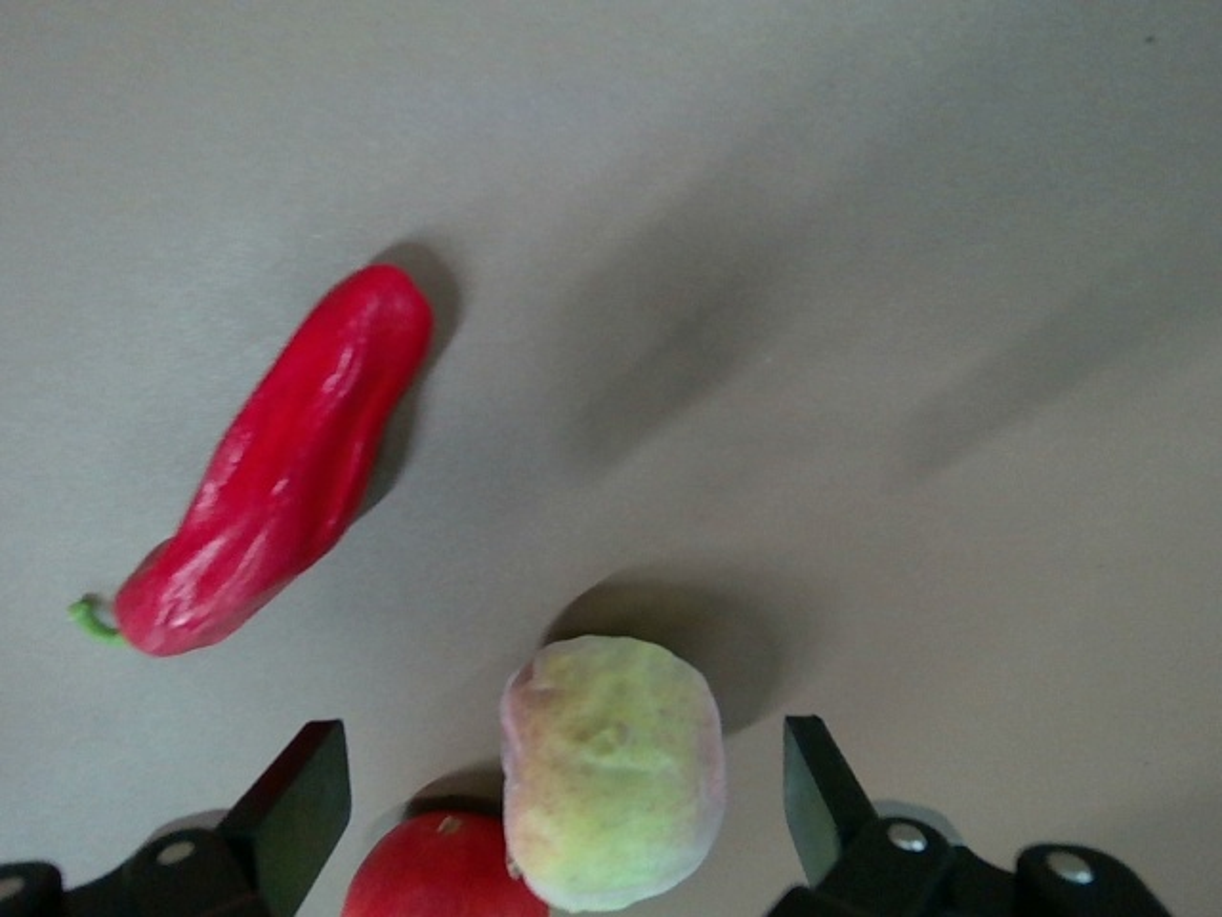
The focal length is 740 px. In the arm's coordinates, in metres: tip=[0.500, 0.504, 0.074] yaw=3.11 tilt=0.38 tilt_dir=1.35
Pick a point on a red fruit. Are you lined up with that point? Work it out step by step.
Red fruit: at (440, 868)
Where the gripper would land: (595, 547)
Error right in the image ≈ -0.054 m
Error up in the image ≈ -0.117 m
Image right, in the arm's axes = (cos(yaw), sin(yaw)) = (cos(3.11), sin(3.11)) = (-1.000, 0.032)
Image up, in the arm's axes = (-sin(yaw), cos(yaw)) = (-0.032, -1.000)
Move = error right × image right + error up × image up = -0.054 × (-1.000, 0.032) + (-0.117) × (-0.032, -1.000) = (0.058, 0.115) m
Target = tip + move = (0.500, 0.504) + (0.058, 0.115) = (0.558, 0.619) m
Distance to move = √(0.058² + 0.115²) = 0.129 m
Lined up (within 0.02 m)? 0.129 ≥ 0.02, so no
